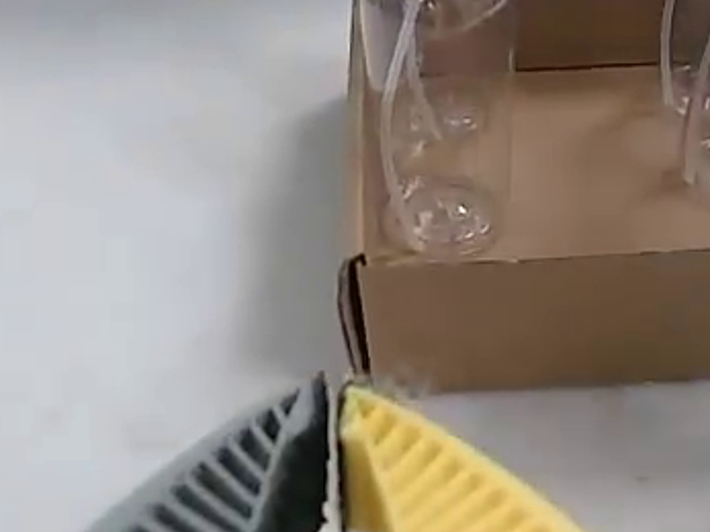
**Question:** Less than 300 millimeters between the lens and the surface at <66, 80>?
**Answer:** no

**Question:** Can you tell how far the surface at <414, 269> is from the camera? Answer in a sentence.
**Answer:** The surface at <414, 269> lies at roughly 244 millimeters from the camera.

**Question:** dist the surface at <414, 269> to the surface at <66, 80>? Answer in a sentence.
**Answer:** The distance separating the surface at <414, 269> and the surface at <66, 80> is roughly 266 millimeters.

**Question:** Camera-to-surface at <573, 289> range? Answer in a sentence.
**Answer:** The picture puts the surface at <573, 289> at a depth of 249 millimeters.

**Question:** Is the surface at <60, 242> more remote from the camera than the surface at <336, 367>?
**Answer:** yes

**Question:** Guess how far the surface at <197, 408> is from the lens. Answer in a sentence.
**Answer:** Seen from the camera, the surface at <197, 408> lies at a depth of 292 millimeters.

**Question:** Depth to the surface at <357, 154>, please. Answer in a sentence.
**Answer:** From where the picture was taken, the surface at <357, 154> is about 285 millimeters away.

